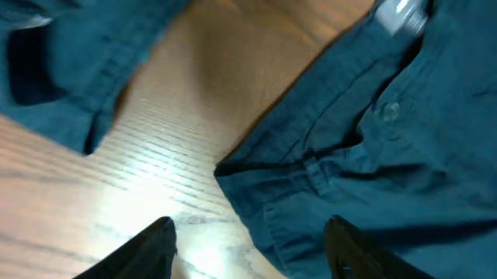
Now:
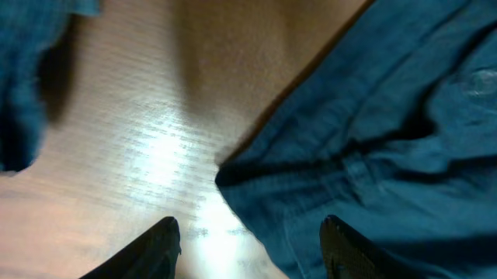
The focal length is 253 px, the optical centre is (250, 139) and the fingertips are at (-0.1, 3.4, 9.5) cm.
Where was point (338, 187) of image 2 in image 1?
[301, 182]
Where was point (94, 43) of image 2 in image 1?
[142, 79]
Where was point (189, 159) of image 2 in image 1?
[195, 159]
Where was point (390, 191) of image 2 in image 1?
[338, 185]
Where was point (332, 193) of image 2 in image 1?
[296, 186]
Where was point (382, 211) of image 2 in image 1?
[333, 200]
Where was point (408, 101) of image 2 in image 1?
[346, 124]
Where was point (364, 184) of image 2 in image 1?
[319, 179]
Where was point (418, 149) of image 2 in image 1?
[353, 154]
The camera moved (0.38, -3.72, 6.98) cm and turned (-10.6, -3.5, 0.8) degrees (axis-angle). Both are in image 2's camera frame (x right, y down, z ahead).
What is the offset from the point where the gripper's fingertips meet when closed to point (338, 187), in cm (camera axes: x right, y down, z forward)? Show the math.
Match in image 1: (301, 182)
Lens distortion: small
Corrected for the turn = (301, 182) rotated by (10.6, 3.5, -0.8) degrees = (317, 134)
Shift in y = 134 − 187 = -53 px
Pixels from centre = 134 − 139 = -5 px
Depth = (focal length × move down − pixels from centre × move ahead) / shift = (253 × (-3.72) − (-5) × 6.98) / (-53) = (-941.16 − (-34.9)) / (-53) = -906.26 / (-53) = 17.1 cm
Right of the camera = (x − centre x) × depth / focal length = (338 − 250) × 17.1 / 253 = 5.9 cm
Down from the camera = (y − centre y) × depth / focal length = (187 − 139) × 17.1 / 253 = 3.2 cm
Offset = (right, down, depth) − fingertips = (5.9, 3.2, 17.1) − (-0.1, 3.4, 9.5) = (6.0, -0.2, 7.6) cm
If I closed now, would that point be between the fingertips? no
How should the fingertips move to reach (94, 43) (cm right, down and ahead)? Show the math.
Match in image 1: (142, 79)
Lens distortion: small
Corrected for the turn = (142, 79) rotated by (10.6, 3.5, -0.8) degrees = (153, 30)
Shift in x = 153 − 94 = 59 px
Pixels from centre = 153 − 250 = -97 px
Depth = (focal length × move right − pixels from centre × move ahead) / shift = (253 × 0.38 − (-97) × 6.98) / 59 = (96.14 − (-677.06)) / 59 = 773.2 / 59 = 13.1 cm
Right of the camera ≈ -8.2 cm
Down from the camera ≈ -5.1 cm
Offset = (right, down, depth) − fingertips = (-8.2, -5.1, 13.1) − (-0.1, 3.4, 9.5) = (-8.1, -8.5, 3.6) cm
If I closed now, would that point be between the fingertips? no
